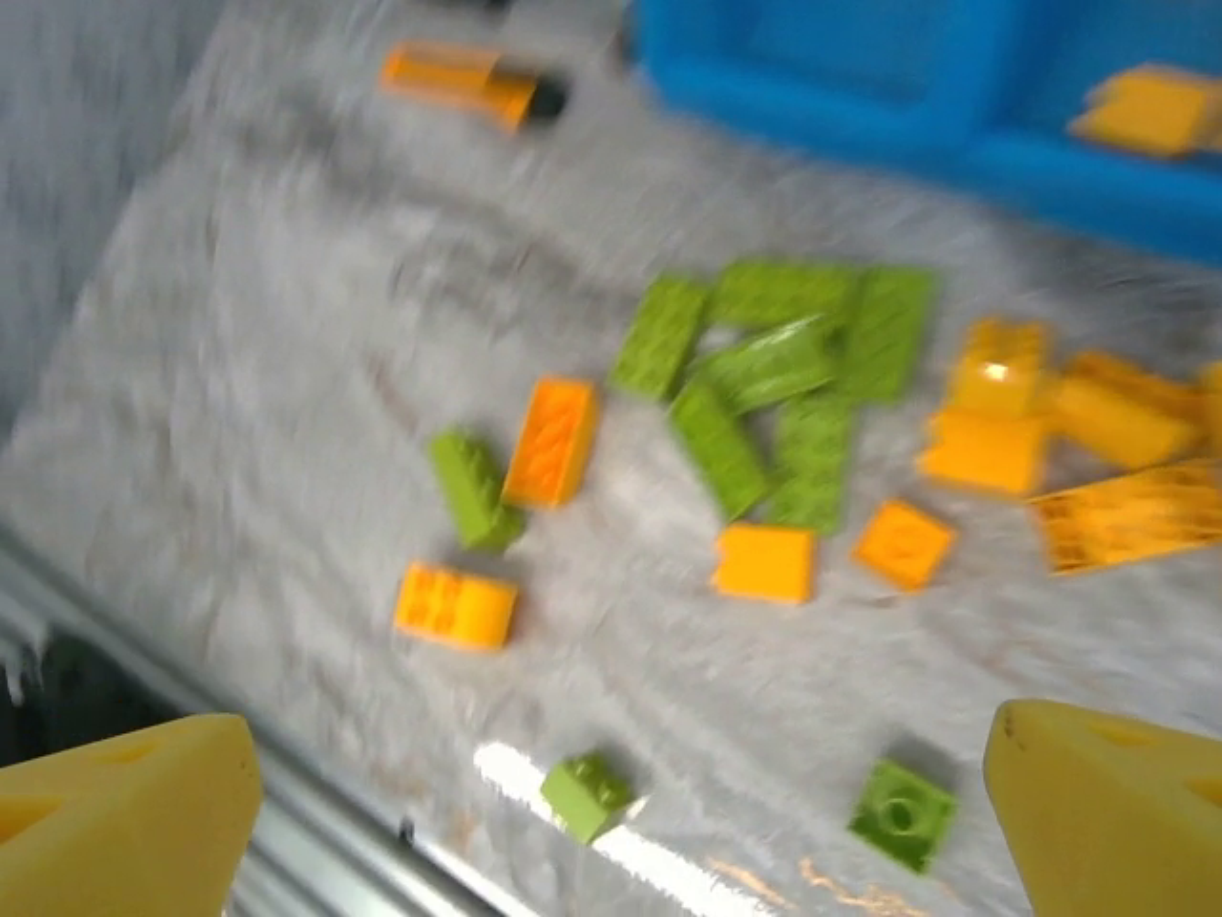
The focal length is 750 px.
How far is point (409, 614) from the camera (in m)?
0.368
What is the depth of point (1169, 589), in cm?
28.7
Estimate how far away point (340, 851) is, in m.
0.390
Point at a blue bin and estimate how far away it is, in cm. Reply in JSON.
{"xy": [961, 94], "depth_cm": 28.6}
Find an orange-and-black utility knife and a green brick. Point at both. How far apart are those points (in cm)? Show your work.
Orange-and-black utility knife: pixel (520, 94), depth ≈ 45.2 cm
Green brick: pixel (905, 812), depth ≈ 28.6 cm
Offset across the image ≈ 39.7 cm
Depth offset = 45.2 − 28.6 = 16.6 cm
Distance = √(offset across the image² + depth offset²) = √(39.7² + 16.6²) = 43.0 cm
